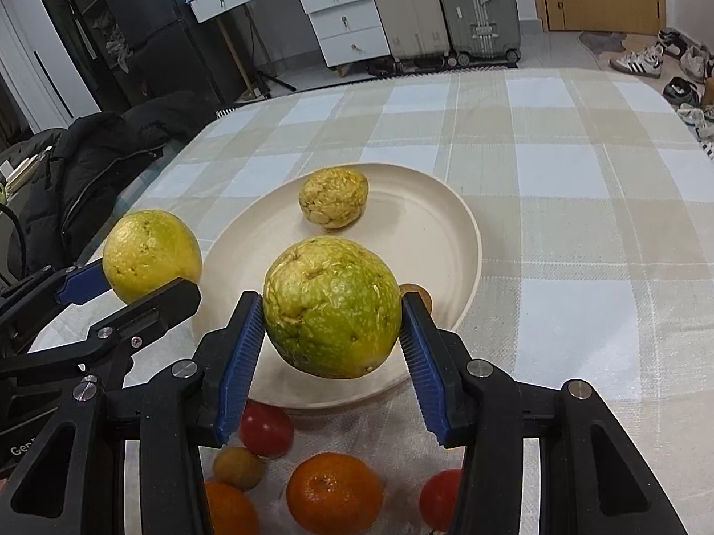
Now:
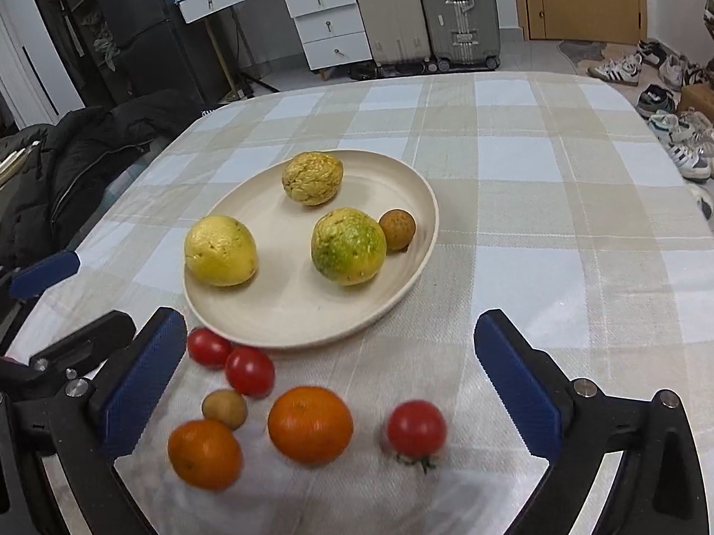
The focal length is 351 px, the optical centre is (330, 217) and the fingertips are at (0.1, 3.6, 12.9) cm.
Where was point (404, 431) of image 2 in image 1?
[439, 504]
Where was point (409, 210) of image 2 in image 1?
[445, 235]
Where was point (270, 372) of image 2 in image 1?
[288, 431]
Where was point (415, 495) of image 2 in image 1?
out of view
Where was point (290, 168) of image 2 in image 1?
[308, 187]
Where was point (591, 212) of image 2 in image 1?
[641, 234]
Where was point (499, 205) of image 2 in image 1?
[543, 228]
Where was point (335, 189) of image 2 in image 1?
[360, 209]
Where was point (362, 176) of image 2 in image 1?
[390, 193]
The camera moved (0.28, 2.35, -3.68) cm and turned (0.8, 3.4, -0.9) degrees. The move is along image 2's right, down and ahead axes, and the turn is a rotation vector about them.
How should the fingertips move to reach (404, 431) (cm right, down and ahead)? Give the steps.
Same point in image 1: (439, 504)
Lens distortion: too large to triangulate
Estimated depth ≈ 14.5 cm
Right of the camera ≈ 3.6 cm
Down from the camera ≈ 10.4 cm
Offset = (right, down, depth) - fingertips = (3.6, 10.4, 14.5) - (0.1, 3.6, 12.9) = (3.5, 6.8, 1.6) cm
If I closed now, would that point be between the fingertips? no
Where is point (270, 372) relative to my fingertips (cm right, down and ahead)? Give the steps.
Same point in image 1: (288, 431)
Lens distortion: too large to triangulate
Estimated depth ≈ 19.9 cm
Right of the camera ≈ -3.7 cm
Down from the camera ≈ 9.6 cm
Offset = (right, down, depth) - fingertips = (-3.7, 9.6, 19.9) - (0.1, 3.6, 12.9) = (-3.8, 6.0, 7.0) cm
If I closed now, would that point be between the fingertips? no
